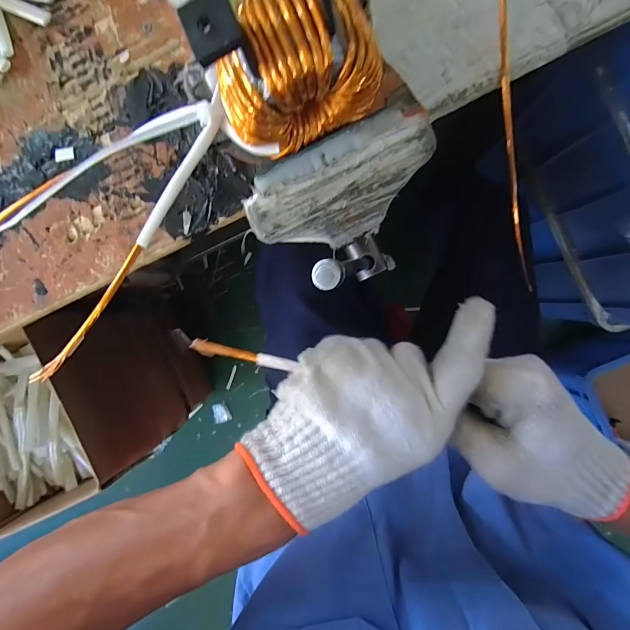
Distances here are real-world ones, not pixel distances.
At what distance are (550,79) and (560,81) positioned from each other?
23 mm

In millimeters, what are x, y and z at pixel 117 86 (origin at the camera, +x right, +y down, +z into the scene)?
(-179, -206, 316)

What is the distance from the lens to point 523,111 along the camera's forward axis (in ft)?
2.527

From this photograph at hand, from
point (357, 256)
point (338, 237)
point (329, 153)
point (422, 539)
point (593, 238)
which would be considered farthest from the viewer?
point (593, 238)

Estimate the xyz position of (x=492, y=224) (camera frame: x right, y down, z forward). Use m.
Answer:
(0.281, -0.143, 0.554)

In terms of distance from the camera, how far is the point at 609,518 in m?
0.211

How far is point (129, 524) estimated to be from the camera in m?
0.191

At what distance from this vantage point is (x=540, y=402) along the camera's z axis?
20.3cm

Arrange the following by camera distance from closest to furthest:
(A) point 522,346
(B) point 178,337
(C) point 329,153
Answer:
(C) point 329,153 < (A) point 522,346 < (B) point 178,337

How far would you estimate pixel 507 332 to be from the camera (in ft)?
1.791

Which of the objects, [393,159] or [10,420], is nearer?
[393,159]

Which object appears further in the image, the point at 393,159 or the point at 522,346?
the point at 522,346

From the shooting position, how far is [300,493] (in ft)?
0.613

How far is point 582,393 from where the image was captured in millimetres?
874

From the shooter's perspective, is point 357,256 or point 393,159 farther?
point 357,256

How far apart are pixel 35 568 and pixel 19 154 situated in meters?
0.339

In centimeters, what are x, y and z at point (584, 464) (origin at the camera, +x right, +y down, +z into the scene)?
(15.7, 8.7, 20.4)

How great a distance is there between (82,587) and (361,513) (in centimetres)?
19.7

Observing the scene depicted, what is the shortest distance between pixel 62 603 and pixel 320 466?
143 millimetres

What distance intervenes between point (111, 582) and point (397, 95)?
15.33 inches

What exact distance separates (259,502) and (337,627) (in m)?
0.120

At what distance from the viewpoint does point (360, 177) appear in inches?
7.31

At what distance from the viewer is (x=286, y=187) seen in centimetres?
18.4
